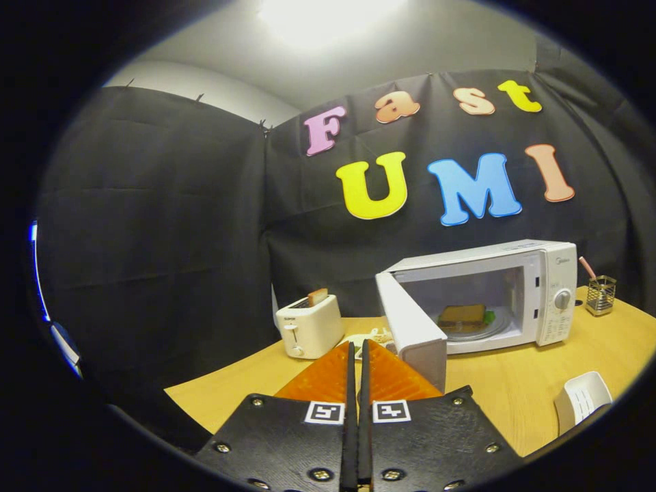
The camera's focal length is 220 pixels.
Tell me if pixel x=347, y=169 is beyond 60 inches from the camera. nope
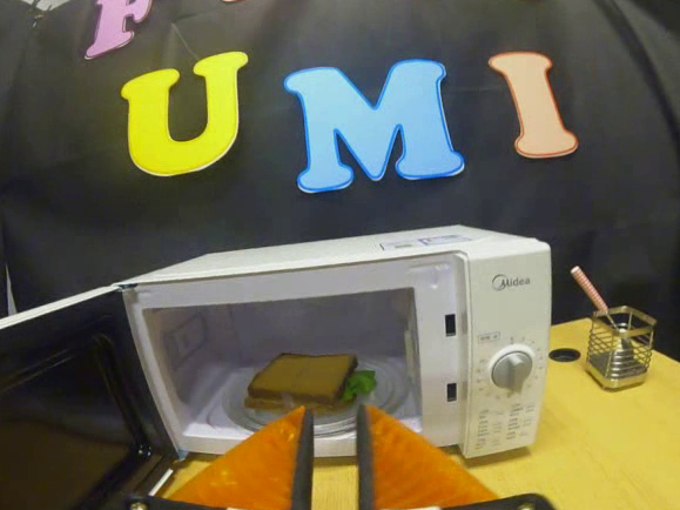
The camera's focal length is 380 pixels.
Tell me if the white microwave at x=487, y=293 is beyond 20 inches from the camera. nope
